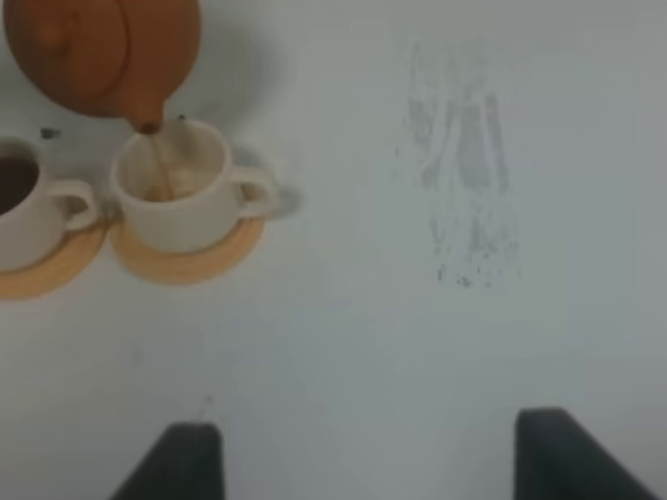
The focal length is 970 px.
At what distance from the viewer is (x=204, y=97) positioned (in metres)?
0.374

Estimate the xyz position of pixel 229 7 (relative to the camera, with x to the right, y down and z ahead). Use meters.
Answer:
(-0.045, -0.104, 0.413)

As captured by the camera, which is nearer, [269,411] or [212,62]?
[269,411]

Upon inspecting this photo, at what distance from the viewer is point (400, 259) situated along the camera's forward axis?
31.1 centimetres

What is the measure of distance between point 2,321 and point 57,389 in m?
0.035

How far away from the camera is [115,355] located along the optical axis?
29.7cm

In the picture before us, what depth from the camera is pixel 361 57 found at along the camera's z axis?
382 millimetres

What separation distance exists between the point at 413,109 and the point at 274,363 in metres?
0.120

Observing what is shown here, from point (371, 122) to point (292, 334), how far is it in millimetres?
98

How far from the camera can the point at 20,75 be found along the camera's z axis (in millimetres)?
397

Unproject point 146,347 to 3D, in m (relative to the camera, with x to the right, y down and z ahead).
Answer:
(-0.057, 0.029, 0.297)

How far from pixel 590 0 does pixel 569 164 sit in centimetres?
9.5

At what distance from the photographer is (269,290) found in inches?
12.11

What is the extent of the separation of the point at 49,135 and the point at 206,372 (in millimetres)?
134

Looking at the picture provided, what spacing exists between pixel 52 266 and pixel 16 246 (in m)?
0.016

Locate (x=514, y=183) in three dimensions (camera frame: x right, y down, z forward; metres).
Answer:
(0.061, -0.022, 0.329)

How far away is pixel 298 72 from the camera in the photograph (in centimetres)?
37.9

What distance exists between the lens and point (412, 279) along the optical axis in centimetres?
30.5

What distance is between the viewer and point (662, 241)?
12.07 inches

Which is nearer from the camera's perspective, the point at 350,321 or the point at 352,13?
the point at 350,321
